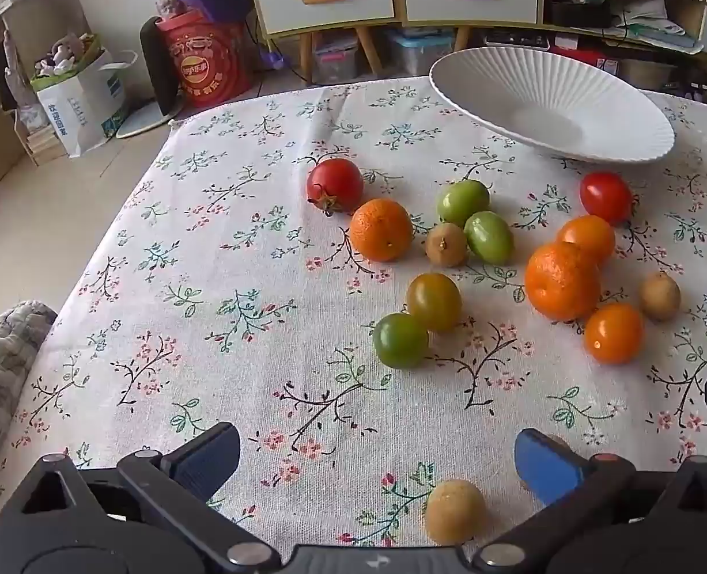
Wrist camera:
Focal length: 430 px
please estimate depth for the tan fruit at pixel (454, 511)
14.4 centimeters.
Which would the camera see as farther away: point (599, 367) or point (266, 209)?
Point (266, 209).
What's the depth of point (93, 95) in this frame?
116.5 centimeters.
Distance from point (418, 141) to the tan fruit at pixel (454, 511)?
28.6 centimeters.
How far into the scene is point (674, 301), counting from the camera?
19.1 centimeters.
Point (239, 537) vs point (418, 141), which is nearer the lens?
Point (239, 537).
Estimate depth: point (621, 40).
90.0 centimeters.
